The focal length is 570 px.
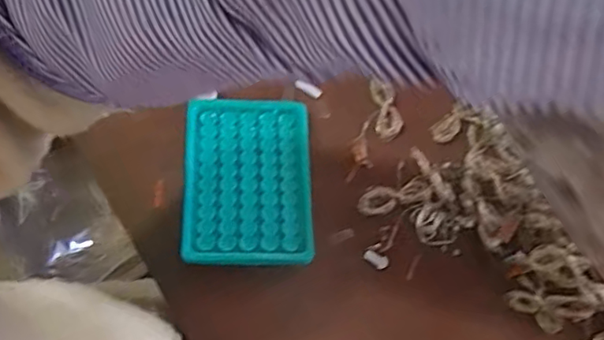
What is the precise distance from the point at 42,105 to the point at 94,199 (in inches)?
31.59

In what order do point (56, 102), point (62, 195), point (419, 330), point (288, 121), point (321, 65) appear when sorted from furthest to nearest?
point (62, 195) > point (288, 121) > point (419, 330) > point (56, 102) > point (321, 65)

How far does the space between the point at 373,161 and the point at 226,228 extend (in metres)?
0.13

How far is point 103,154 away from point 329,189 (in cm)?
19.2

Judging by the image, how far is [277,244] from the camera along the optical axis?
42.6 centimetres

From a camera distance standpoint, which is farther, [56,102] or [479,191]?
[479,191]

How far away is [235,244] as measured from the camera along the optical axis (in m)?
0.42

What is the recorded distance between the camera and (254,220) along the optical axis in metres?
0.43

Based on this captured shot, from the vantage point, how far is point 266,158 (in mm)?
454

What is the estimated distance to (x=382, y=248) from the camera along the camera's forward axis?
0.44m

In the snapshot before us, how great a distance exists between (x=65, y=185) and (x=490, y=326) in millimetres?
805

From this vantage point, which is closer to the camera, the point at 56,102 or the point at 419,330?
the point at 56,102

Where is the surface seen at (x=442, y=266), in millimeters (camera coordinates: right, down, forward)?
(104, 72, 439)

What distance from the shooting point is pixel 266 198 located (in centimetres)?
44.0

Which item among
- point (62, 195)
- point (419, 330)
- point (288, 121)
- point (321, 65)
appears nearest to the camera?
point (321, 65)

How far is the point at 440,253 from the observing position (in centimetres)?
44.1

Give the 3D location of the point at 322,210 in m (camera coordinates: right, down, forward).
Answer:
(0.015, 0.032, 0.453)

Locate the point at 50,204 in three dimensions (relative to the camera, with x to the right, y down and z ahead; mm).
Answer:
(-439, 60, 957)

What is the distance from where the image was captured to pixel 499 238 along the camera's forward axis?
438 mm

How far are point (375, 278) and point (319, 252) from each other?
0.04 metres

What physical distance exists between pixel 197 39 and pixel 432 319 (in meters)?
0.33

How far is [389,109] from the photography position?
0.49 meters
